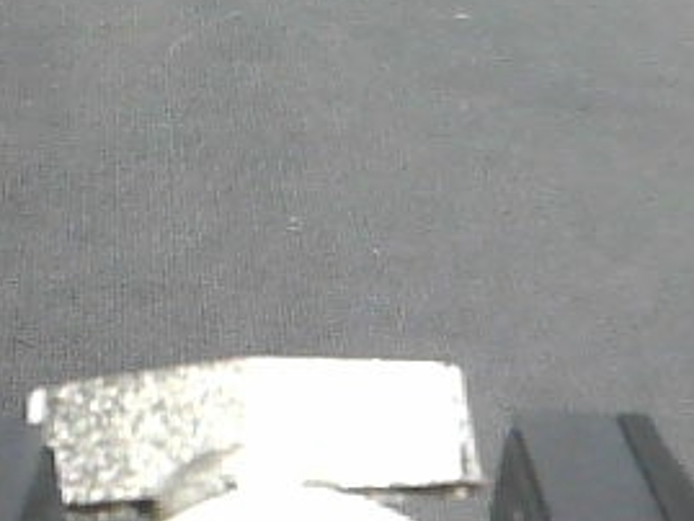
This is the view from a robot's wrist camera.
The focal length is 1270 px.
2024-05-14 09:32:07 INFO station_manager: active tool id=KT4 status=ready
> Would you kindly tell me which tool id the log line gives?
The tool id in the log line is KT4.
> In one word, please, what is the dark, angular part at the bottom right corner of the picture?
Gripper
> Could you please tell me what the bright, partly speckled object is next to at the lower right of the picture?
It is next to a dark gripper finger.
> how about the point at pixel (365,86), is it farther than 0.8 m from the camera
no
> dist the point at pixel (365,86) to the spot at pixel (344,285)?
0.13 m
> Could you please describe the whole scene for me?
The view looks over a plain dark grey surface with a few tiny pale specks on it. Near the bottom is a bright, roughly rectangular object, speckled on its left part and washed out to white on the rest. Dark gripper parts show at the lower left and lower right corners.
